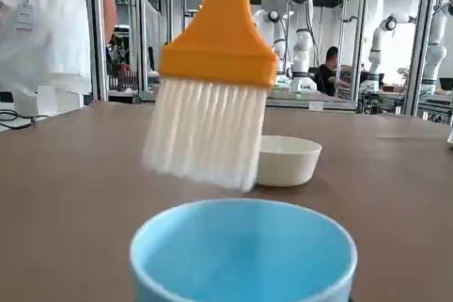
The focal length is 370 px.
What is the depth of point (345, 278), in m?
0.101
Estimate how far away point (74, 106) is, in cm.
111.1
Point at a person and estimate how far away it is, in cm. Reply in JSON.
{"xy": [43, 9], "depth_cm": 112.4}
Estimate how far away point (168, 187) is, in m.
0.432
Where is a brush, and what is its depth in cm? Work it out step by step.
Position in the image: (213, 85)
Endpoints: (163, 50), (275, 73)
Size in the image = √((275 − 163)² + (73 − 50)²) = 114 px
Real size ≈ 5.0 cm
Distance = focal length × real size ÷ size in the image = 370 × 5.0 ÷ 114 = 16.2 cm
